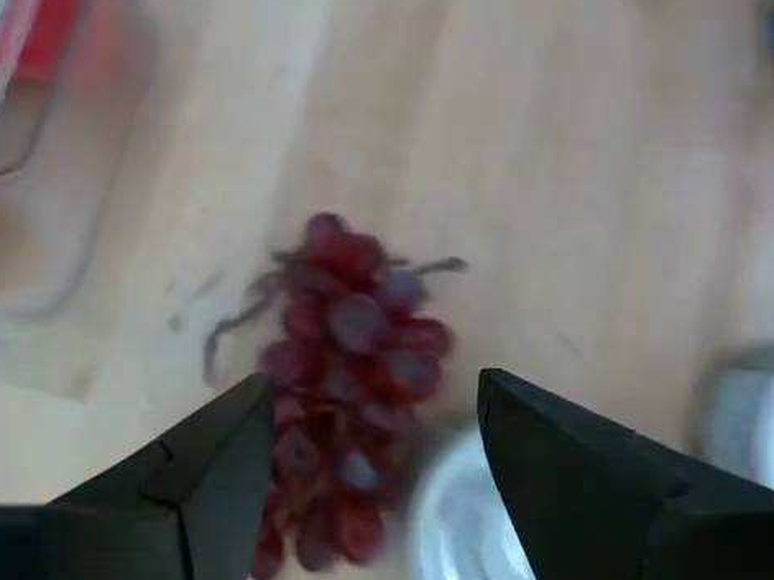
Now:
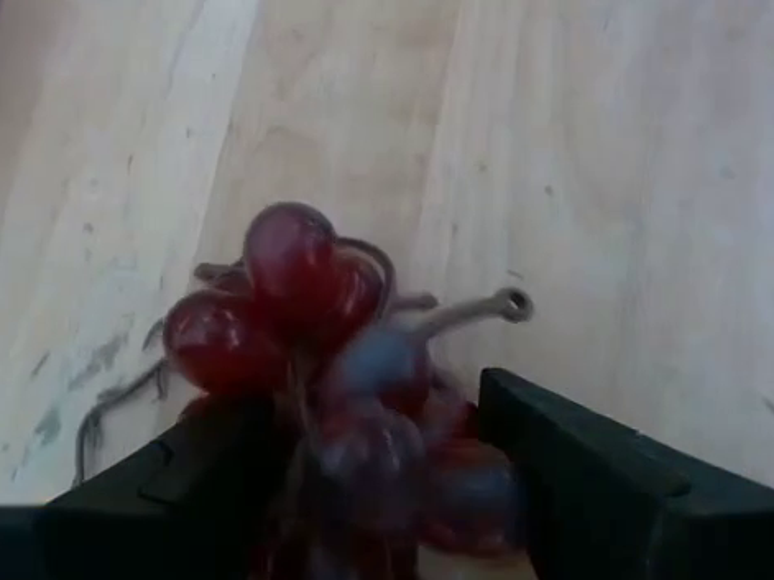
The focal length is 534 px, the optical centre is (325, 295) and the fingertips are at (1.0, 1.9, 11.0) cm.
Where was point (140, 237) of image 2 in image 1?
[234, 214]
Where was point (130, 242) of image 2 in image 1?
[228, 216]
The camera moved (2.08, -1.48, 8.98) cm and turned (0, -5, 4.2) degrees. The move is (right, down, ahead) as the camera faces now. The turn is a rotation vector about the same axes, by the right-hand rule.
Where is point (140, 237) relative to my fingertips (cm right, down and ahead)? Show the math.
In image 1: (234, 214)
Lens distortion: small
Without the rotation = (234, 214) rotated by (0, 5, -4.2) degrees = (276, 220)
Disparity in x = 276 - 140 = 136 px
Pixels from centre = 276 - 325 = -49 px
Depth = (focal length × move right - pixels from centre × move ahead) / disparity = (534 × 2.08 - (-49) × 8.98) / 136 = (1110.72 - (-440.02)) / 136 = 1550.74 / 136 = 11.4 cm
Right of the camera = (x - centre x) × depth / focal length = (140 - 325) × 11.4 / 534 = -3.9 cm
Down from the camera = (y - centre y) × depth / focal length = (237 - 295) × 11.4 / 534 = -1.2 cm
Offset = (right, down, depth) - fingertips = (-3.9, -1.2, 11.4) - (1.0, 1.9, 11.0) = (-4.9, -3.1, 0.4) cm
Would closing now pinch that exact spot? no
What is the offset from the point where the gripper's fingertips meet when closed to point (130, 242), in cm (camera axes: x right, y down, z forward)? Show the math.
In image 1: (228, 216)
Lens distortion: small
Without the rotation = (228, 216) rotated by (0, 5, -4.2) degrees = (270, 223)
Disparity in x = 270 - 130 = 140 px
Pixels from centre = 270 - 325 = -55 px
Depth = (focal length × move right - pixels from centre × move ahead) / disparity = (534 × 2.08 - (-55) × 8.98) / 140 = (1110.72 - (-493.9)) / 140 = 1604.62 / 140 = 11.5 cm
Right of the camera = (x - centre x) × depth / focal length = (130 - 325) × 11.5 / 534 = -4.2 cm
Down from the camera = (y - centre y) × depth / focal length = (242 - 295) × 11.5 / 534 = -1.1 cm
Offset = (right, down, depth) - fingertips = (-4.2, -1.1, 11.5) - (1.0, 1.9, 11.0) = (-5.2, -3.0, 0.5) cm
Would closing now pinch that exact spot? no
